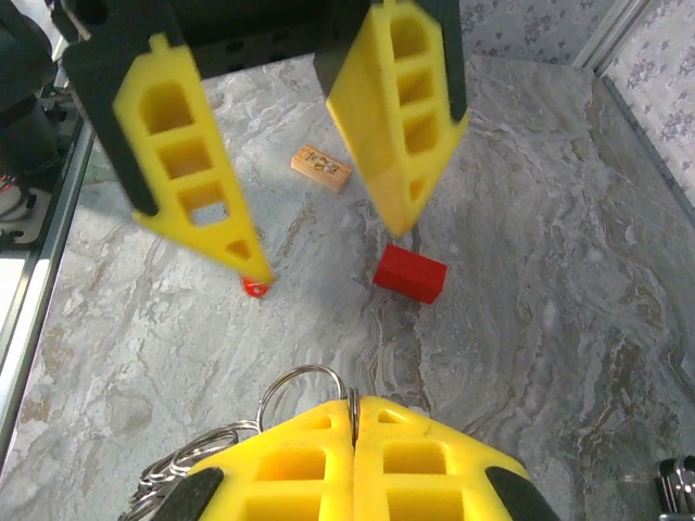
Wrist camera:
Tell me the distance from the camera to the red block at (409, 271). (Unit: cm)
38.1 cm.

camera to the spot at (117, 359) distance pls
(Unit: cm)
32.3 cm.

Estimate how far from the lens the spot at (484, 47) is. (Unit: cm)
69.1 cm.

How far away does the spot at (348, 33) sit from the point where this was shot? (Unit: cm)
12.3 cm.

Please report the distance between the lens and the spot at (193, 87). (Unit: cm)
9.7 cm.

